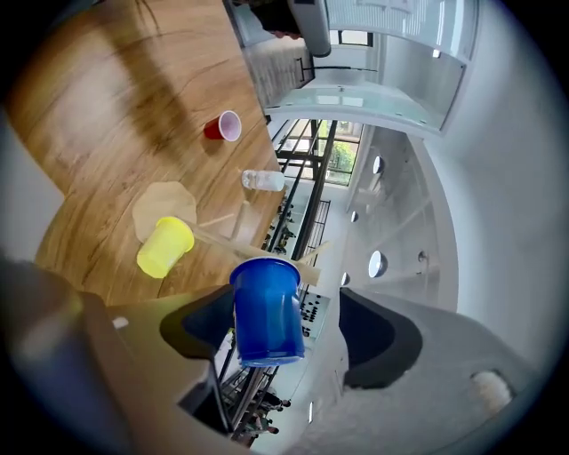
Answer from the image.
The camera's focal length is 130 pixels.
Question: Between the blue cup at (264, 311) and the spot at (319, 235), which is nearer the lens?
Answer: The blue cup at (264, 311).

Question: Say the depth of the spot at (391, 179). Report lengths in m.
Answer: 4.002 meters.

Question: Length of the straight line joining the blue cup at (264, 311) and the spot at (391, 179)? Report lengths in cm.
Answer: 575.3 centimeters.

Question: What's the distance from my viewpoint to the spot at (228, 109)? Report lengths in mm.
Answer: 313 millimeters.

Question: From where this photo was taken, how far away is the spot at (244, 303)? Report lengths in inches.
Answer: 3.0 inches.

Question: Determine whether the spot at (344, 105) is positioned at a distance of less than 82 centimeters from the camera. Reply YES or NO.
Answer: NO.

